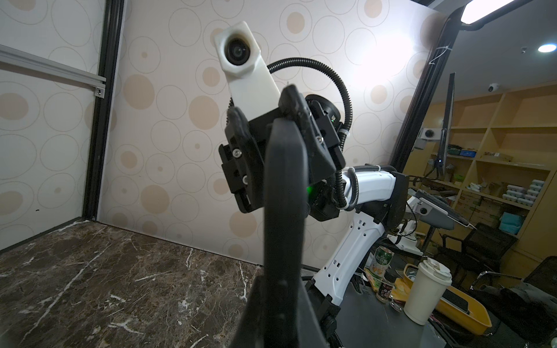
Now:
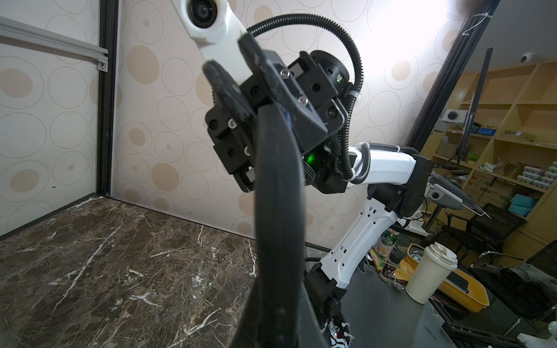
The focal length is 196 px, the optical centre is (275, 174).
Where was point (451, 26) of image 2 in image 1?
[419, 57]
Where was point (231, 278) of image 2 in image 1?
[220, 302]
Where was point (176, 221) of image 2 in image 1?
[164, 244]
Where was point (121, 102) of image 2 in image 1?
[115, 126]
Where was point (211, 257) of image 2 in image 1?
[200, 280]
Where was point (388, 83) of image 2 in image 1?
[368, 106]
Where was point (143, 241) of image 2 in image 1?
[128, 264]
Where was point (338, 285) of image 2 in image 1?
[333, 302]
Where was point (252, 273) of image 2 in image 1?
[243, 297]
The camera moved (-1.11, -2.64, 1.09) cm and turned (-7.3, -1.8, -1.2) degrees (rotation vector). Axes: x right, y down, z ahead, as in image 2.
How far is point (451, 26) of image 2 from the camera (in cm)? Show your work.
Same point in image 1: (419, 57)
Lens distortion: small, but non-square pixels can throw off triangulation
Depth ~ 57.2 cm
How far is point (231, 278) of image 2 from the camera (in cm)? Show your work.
Same point in image 1: (220, 302)
Lens distortion: small, but non-square pixels can throw off triangulation
Depth ~ 53.9 cm
